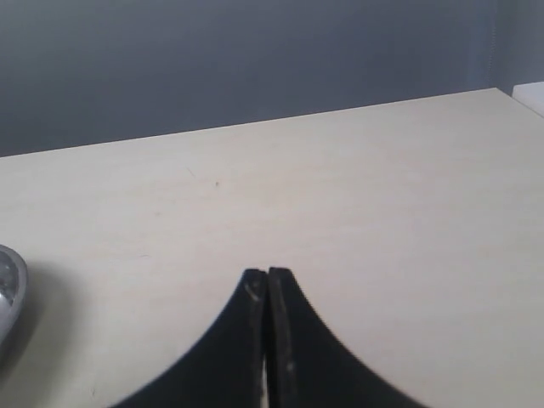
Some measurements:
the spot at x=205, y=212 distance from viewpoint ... 44.7 cm.
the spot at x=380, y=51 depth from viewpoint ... 81.1 cm.
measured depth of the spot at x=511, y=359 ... 26.9 cm.
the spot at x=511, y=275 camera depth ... 32.4 cm.
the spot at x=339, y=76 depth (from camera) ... 84.0 cm.
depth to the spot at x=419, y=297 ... 31.6 cm.
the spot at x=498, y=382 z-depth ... 25.8 cm.
